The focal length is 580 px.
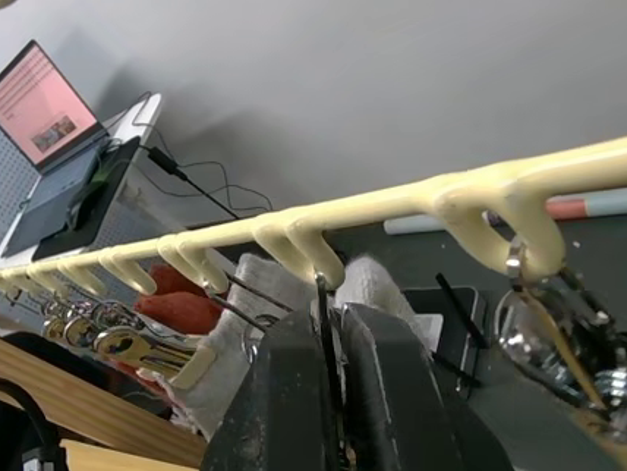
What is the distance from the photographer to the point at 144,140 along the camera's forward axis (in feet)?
3.64

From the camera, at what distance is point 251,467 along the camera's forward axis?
0.196 feet

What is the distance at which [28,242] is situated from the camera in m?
1.22

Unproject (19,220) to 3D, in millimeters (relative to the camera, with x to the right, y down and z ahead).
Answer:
(-717, -36, 1359)

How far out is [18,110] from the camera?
4.299ft

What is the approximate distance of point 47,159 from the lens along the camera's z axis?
1.38m

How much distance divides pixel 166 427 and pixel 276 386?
59.3cm

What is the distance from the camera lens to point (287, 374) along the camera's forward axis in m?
0.07

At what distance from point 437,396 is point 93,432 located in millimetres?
551

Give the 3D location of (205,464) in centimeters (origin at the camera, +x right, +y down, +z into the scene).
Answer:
(-1.2, 2.7, 6.5)

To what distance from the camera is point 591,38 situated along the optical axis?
900 millimetres

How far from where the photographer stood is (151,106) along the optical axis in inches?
45.34

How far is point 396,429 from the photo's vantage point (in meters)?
0.07

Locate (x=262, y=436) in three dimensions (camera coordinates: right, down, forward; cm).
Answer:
(-0.6, 2.2, 6.2)

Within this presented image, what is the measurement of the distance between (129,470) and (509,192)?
54.5 centimetres
